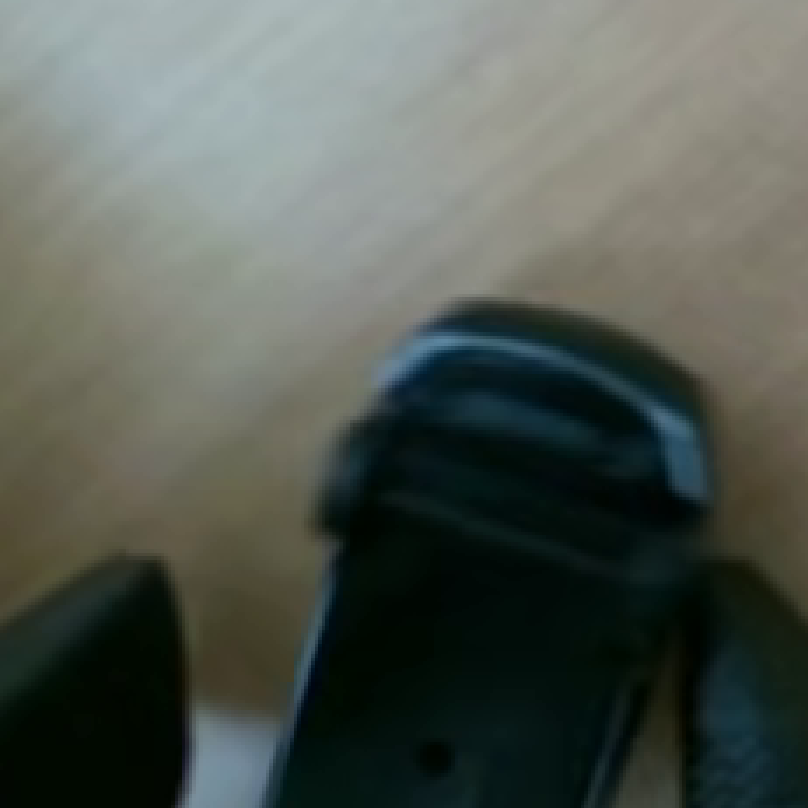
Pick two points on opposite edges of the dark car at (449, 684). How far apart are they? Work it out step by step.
Actual size ≈ 2.6 cm
Edge pixels: (313, 633), (624, 751)
Size in pixels = √((624 - 313)² + (751 - 633)²) = 333 px
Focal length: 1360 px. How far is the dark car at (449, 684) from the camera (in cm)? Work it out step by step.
Depth = focal length × actual size / size in pixels = 1360 × 2.6 / 333 = 10.6 cm
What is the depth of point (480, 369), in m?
0.107
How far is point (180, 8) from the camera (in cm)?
13.1
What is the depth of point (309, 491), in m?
0.127
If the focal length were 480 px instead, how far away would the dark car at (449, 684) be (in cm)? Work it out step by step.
Depth = focal length × actual size / size in pixels = 480 × 2.6 / 333 = 3.7 cm
